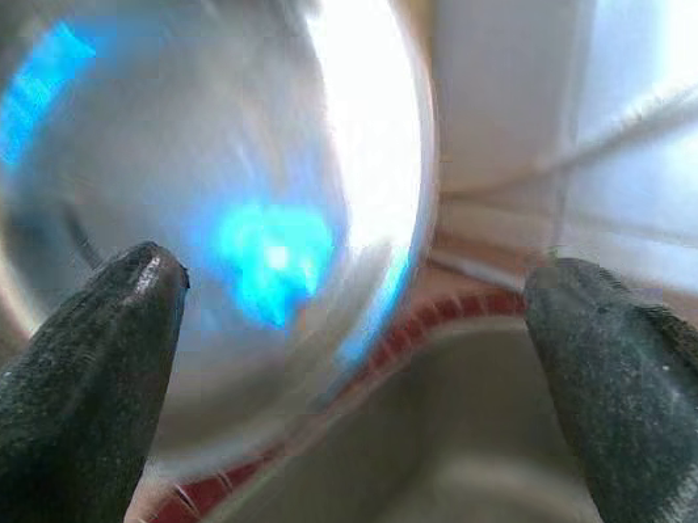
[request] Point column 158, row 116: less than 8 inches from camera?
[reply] Yes
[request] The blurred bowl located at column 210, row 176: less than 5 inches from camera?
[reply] No
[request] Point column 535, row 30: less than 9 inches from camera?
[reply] No
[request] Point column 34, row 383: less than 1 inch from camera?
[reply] No
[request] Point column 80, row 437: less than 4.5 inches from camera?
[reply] Yes
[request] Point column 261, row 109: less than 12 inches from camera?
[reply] Yes
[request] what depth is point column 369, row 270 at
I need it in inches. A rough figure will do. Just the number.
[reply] 6
